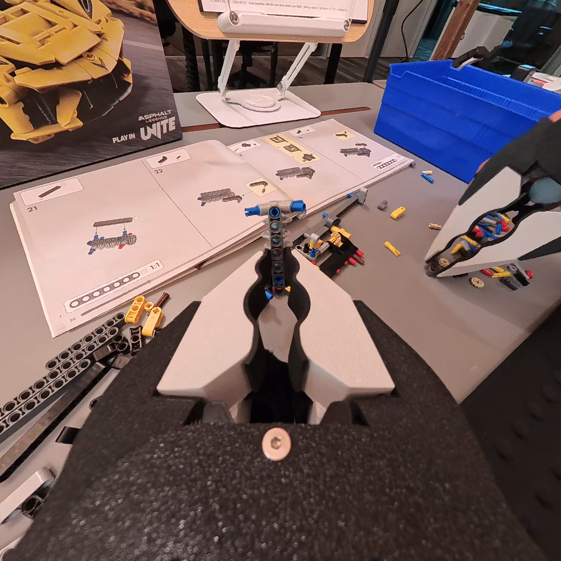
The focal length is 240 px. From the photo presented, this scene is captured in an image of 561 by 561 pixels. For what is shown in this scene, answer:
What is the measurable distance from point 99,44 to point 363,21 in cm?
40.4

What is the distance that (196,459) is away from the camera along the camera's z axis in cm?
4.7

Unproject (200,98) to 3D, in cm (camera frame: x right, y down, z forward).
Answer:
(-16.0, -36.7, 47.4)

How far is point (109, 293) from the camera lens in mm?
201

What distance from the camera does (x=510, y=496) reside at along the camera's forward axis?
13.4cm

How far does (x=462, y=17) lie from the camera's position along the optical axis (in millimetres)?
2903

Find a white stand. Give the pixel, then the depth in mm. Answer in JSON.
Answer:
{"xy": [258, 106], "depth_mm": 469}

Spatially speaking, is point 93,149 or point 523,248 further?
point 93,149

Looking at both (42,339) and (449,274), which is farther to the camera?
(449,274)

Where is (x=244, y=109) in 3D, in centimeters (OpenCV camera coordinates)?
(-7.1, -33.8, 46.5)

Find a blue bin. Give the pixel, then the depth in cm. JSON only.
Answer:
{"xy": [449, 121], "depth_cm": 36.7}

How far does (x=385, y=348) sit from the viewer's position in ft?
0.250

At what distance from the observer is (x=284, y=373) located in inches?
7.09

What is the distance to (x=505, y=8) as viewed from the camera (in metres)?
3.487

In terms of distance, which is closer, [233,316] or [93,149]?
[233,316]

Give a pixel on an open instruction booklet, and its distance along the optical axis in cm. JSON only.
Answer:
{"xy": [127, 230], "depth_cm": 24.3}

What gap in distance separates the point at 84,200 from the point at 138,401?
0.962ft

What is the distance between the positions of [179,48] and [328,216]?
3.029 metres

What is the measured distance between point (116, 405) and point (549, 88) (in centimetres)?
154.9

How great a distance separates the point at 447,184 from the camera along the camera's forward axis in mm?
380
